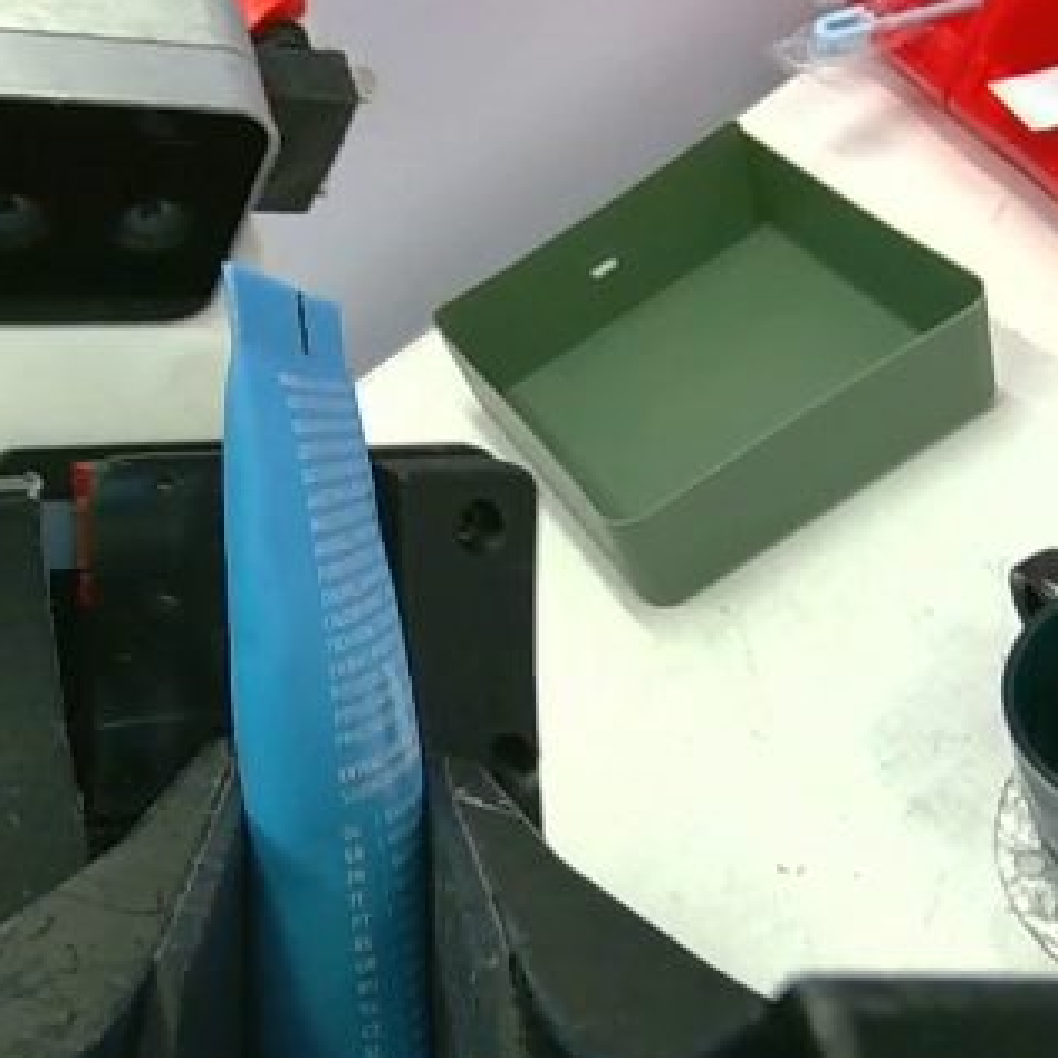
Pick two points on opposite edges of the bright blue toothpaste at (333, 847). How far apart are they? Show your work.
Physical size: about 1.6 cm
Edge pixels: (252, 854), (419, 840)
Apparent size = sqrt((419 - 252)^2 + (854 - 840)^2) = 168 px
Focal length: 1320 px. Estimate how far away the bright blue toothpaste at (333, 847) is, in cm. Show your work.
Depth = focal length * physical size / apparent size = 1320 * 1.6 / 168 = 12.6 cm
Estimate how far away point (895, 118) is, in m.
0.71
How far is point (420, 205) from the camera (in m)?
0.79
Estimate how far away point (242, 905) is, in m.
0.12
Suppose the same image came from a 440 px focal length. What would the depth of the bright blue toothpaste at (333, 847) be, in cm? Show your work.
Depth = focal length * physical size / apparent size = 440 * 1.6 / 168 = 4.2 cm
